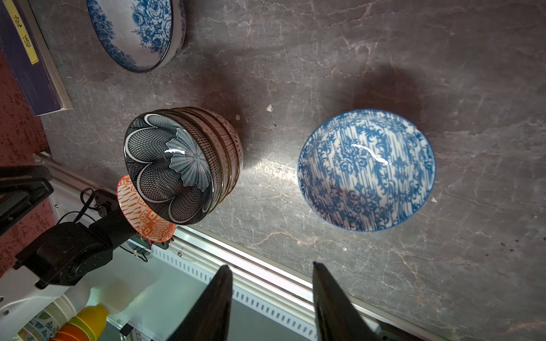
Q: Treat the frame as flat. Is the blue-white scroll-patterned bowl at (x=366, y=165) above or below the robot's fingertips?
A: above
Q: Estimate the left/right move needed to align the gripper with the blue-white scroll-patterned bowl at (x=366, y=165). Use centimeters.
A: 11.1 cm to the right
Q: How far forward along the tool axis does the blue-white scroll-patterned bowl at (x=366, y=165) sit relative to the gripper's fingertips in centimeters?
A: 13.8 cm
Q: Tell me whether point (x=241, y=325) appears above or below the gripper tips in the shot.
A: below
